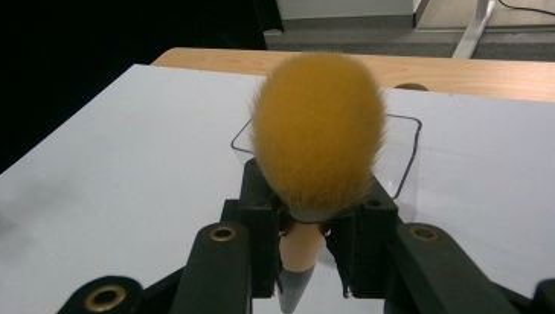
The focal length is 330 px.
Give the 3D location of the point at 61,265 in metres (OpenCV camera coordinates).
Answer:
(-0.241, 0.122, 0.360)

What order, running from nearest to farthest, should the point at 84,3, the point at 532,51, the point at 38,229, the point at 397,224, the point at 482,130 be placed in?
the point at 397,224 → the point at 482,130 → the point at 38,229 → the point at 84,3 → the point at 532,51

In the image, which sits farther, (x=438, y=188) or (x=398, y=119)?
(x=438, y=188)

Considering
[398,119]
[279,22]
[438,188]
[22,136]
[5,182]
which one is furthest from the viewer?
[279,22]

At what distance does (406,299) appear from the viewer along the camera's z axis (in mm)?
69

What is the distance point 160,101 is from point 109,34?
2.349 ft

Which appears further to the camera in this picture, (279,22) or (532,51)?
(279,22)

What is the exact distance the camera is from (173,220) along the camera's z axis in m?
0.362

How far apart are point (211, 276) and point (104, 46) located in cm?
121.8

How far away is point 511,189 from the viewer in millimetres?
279

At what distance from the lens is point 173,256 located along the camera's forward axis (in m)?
0.327

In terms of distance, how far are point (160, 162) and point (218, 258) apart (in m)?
0.402

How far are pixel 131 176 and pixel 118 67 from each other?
84.7 cm

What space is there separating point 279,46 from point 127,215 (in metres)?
1.761

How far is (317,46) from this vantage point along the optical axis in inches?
73.40

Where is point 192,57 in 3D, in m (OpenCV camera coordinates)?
(-0.175, -0.206, 0.687)

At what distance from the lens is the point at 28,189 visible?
1.573ft

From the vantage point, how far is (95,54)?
104.9 centimetres

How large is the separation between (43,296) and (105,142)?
0.242m

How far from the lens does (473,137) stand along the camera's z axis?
12.86 inches

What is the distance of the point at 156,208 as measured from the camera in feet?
1.249

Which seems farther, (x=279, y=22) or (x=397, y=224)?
(x=279, y=22)

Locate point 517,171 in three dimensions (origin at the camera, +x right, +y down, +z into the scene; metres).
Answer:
(0.208, 0.013, 0.289)
